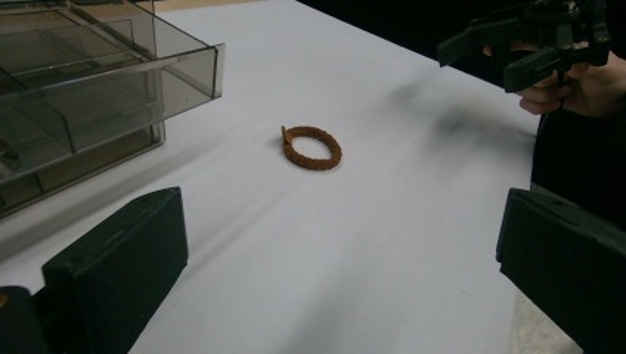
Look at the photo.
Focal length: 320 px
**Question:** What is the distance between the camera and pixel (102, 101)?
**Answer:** 12.4 cm.

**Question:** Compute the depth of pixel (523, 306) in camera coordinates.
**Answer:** 20.8 cm.

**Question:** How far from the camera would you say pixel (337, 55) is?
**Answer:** 46.7 cm.

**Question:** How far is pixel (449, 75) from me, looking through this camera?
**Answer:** 50.8 cm.

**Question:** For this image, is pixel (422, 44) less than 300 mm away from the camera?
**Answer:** No.

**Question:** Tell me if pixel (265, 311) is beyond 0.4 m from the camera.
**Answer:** No.

